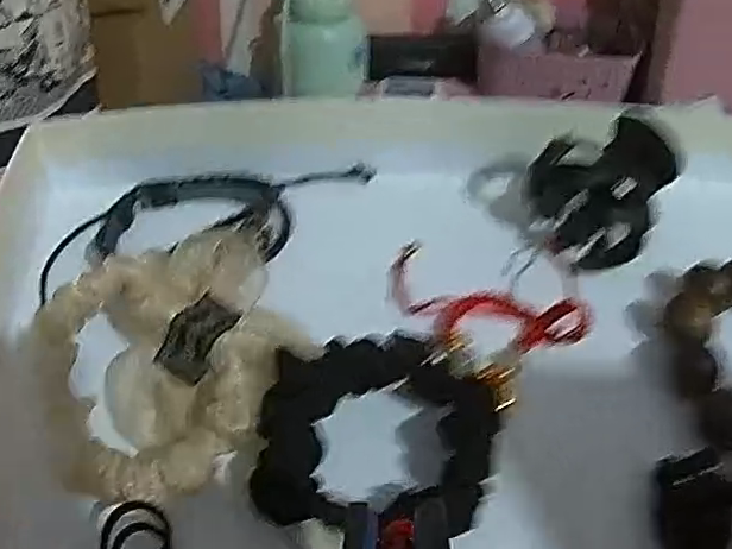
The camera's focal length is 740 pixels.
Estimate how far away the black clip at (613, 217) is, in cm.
26.5
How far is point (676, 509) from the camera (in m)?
0.18
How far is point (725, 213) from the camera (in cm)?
28.5
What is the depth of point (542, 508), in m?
0.20
